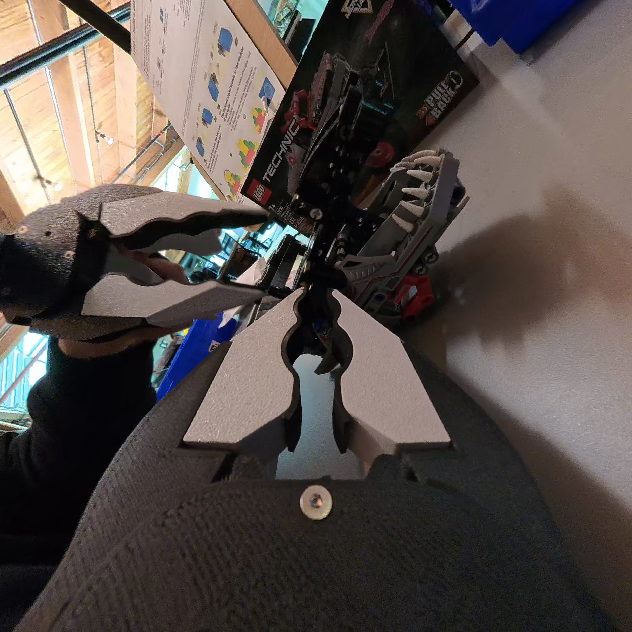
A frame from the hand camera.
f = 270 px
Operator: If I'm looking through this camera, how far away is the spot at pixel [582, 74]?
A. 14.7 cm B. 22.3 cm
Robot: A.
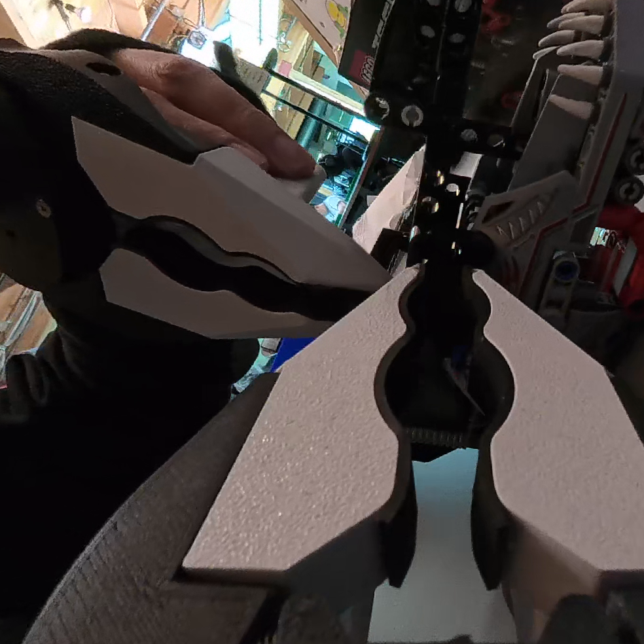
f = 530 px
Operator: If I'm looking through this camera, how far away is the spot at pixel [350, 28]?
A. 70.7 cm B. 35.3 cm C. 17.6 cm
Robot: B.
